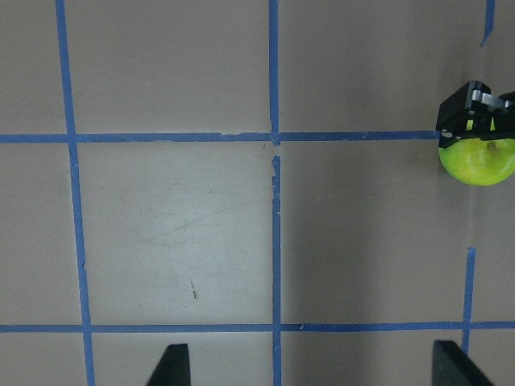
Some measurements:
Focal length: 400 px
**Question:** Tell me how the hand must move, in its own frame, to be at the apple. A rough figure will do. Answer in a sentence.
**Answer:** To bring the fingertips to the apple, the gripper must move 0.19 m to the right, 0.08 m up and 0.26 m forward.

